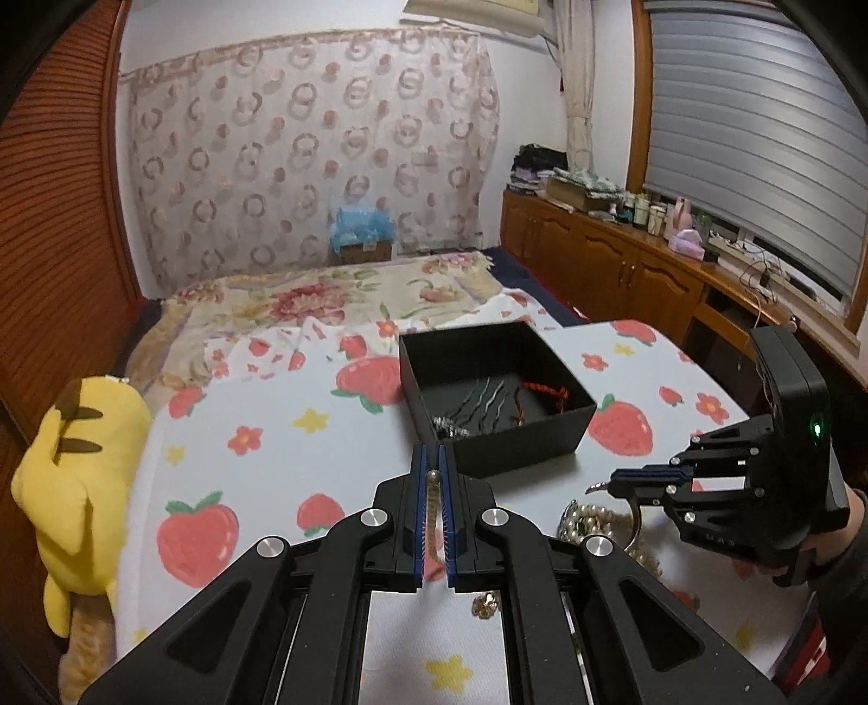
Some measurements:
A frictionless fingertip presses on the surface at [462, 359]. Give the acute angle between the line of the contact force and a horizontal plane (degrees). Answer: around 13 degrees
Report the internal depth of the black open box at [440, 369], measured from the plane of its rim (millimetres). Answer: around 53 millimetres
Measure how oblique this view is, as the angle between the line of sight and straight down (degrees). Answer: around 54 degrees
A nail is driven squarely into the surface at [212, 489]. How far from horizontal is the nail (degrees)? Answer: around 90 degrees
